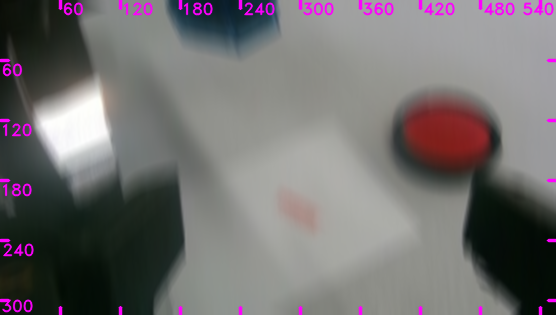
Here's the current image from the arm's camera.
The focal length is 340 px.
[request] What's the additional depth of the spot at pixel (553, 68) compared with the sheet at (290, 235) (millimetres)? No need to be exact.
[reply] 51 mm
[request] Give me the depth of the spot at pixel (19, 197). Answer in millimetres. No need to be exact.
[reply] 405 mm
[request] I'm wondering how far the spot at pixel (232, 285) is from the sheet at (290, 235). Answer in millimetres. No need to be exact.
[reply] 45 mm
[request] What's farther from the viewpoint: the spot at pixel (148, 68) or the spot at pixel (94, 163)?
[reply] the spot at pixel (94, 163)
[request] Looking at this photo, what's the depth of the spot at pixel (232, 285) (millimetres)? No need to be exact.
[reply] 197 mm
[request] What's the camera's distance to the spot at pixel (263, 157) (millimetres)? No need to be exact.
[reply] 253 mm
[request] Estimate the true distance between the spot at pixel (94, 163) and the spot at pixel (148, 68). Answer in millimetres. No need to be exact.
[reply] 998 mm
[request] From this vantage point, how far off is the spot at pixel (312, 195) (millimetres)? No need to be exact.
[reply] 226 mm
